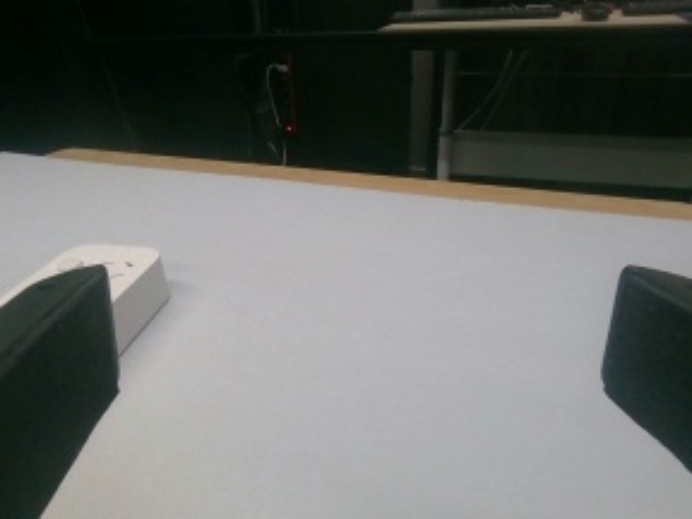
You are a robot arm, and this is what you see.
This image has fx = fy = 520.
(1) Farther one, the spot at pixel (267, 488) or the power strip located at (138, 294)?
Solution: the power strip located at (138, 294)
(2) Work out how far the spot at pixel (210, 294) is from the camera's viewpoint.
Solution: 33.9 centimeters
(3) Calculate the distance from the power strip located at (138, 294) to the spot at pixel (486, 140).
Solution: 179.3 centimeters
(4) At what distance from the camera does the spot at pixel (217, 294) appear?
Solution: 33.8 centimeters
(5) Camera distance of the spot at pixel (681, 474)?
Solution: 21.9 centimeters
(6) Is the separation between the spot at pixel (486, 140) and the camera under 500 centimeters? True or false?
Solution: true
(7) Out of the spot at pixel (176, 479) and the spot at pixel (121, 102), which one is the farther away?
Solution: the spot at pixel (121, 102)
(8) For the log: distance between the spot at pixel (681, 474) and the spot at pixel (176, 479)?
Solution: 20.2 centimeters
